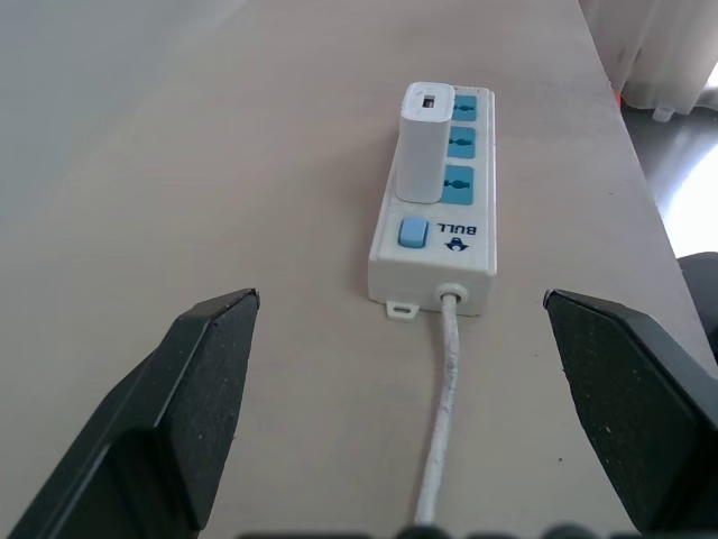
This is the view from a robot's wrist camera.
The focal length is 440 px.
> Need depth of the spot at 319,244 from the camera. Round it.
Approximately 25 centimeters.
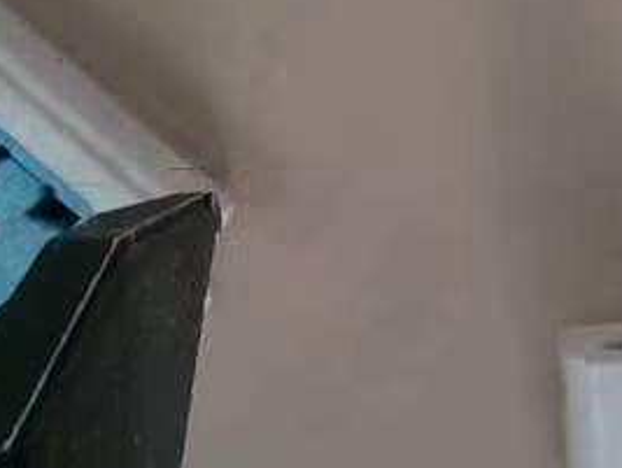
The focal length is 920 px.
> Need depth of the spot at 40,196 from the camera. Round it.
Approximately 19 centimeters.
